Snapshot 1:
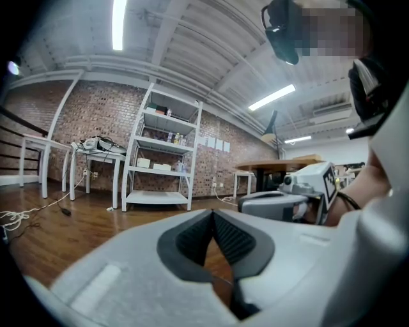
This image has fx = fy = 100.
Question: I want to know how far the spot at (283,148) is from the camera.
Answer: Around 436 centimeters.

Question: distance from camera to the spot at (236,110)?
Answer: Estimated at 279 centimeters.

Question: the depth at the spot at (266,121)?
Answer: Roughly 331 centimeters from the viewpoint.

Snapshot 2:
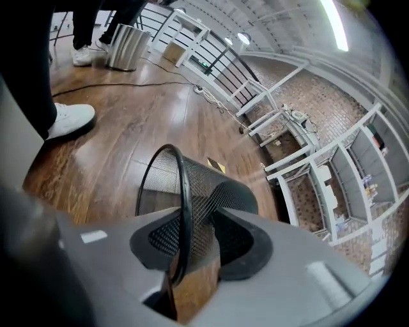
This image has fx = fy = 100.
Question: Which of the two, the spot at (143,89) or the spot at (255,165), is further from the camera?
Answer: The spot at (255,165) sits farther back.

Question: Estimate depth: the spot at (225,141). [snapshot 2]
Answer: Estimated at 74 centimeters.

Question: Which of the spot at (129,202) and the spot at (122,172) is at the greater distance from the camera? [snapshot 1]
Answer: The spot at (122,172) is the more distant one.

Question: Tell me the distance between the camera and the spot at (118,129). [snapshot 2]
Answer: Close to 24 centimeters.

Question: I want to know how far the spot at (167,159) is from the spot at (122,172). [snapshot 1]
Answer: approx 89 centimeters

